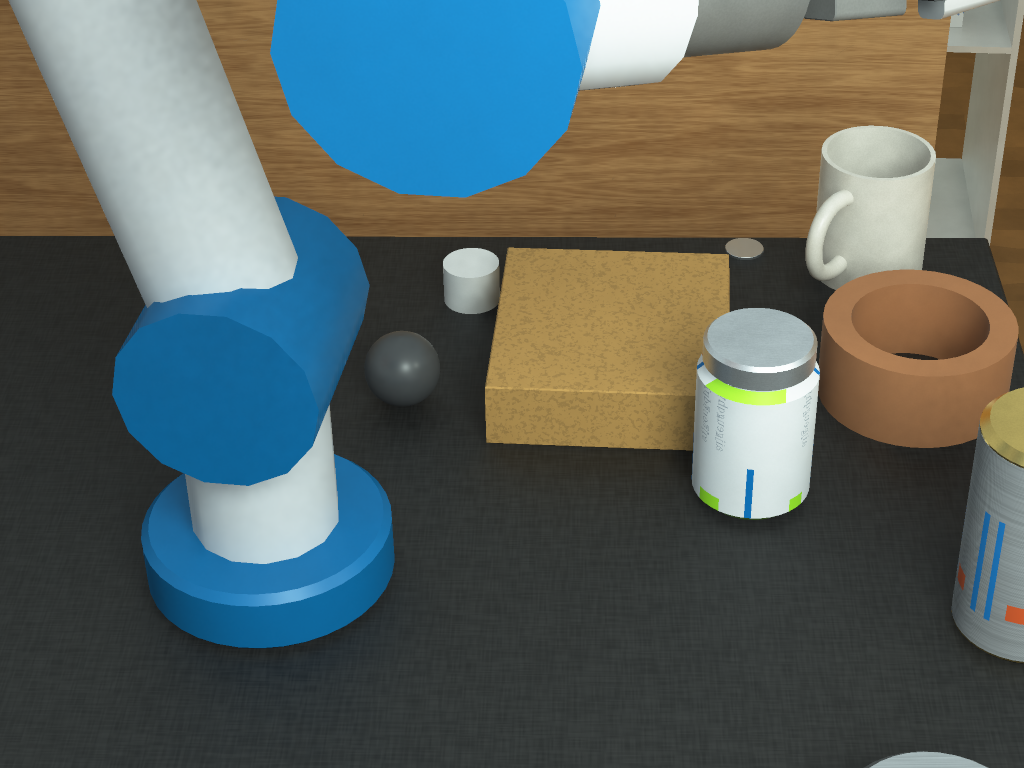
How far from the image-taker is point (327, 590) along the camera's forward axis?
0.940 m

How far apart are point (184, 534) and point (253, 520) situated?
0.173 ft

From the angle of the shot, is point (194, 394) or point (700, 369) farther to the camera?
point (700, 369)

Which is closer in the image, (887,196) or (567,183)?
(887,196)

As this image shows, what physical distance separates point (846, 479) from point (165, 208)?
1.348ft

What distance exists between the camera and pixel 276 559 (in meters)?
0.951

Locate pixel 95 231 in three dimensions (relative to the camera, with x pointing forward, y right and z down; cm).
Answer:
(156.6, -33.3, -12.2)

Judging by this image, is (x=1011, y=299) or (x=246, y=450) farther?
(x=1011, y=299)

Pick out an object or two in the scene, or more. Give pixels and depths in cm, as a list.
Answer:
- box (601, 347): 109.0 cm
- ball (402, 368): 108.4 cm

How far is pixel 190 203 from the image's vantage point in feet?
2.755

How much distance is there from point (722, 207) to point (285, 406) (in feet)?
2.394

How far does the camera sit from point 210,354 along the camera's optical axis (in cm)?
86.1

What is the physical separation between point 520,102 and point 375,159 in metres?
0.052

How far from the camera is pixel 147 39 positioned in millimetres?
804

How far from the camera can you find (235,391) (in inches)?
34.28

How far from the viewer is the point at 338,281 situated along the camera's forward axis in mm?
914

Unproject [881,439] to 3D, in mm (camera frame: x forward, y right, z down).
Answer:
(1078, 203, 31)

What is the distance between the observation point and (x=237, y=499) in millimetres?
929
